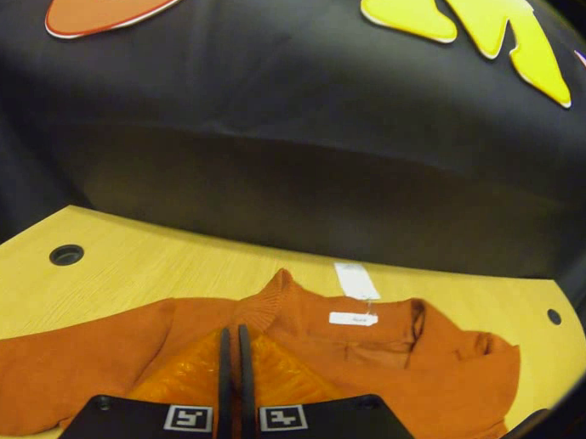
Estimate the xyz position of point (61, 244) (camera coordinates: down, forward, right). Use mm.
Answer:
(41, 283, -324)

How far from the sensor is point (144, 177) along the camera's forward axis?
1.055 feet

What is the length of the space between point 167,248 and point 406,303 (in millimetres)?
321

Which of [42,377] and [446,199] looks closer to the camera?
[42,377]

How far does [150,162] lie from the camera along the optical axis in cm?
30.7

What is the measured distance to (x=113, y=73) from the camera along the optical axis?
0.758ft

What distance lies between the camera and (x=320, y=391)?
0.282 ft

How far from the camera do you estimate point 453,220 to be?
0.336 m

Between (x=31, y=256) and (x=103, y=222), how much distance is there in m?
0.133

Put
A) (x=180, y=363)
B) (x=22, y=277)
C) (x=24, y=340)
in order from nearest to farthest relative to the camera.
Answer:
(x=180, y=363) → (x=24, y=340) → (x=22, y=277)

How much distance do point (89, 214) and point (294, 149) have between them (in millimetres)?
348

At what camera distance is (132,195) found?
13.47 inches

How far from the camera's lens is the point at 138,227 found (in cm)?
35.9

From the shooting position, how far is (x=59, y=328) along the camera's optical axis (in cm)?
17.5

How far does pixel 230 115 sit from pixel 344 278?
0.270 m

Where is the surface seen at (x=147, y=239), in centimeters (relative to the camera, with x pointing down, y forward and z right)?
(3.2, 34.0, -20.1)

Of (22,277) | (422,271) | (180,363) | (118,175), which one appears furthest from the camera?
(422,271)

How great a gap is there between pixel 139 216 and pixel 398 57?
42.3 cm

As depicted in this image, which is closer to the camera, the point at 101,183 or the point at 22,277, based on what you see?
the point at 22,277

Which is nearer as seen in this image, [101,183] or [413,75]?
[413,75]

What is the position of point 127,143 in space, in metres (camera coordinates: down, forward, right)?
(-0.115, 0.291, -0.208)

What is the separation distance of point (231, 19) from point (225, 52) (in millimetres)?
46

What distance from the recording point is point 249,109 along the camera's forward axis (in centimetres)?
26.4
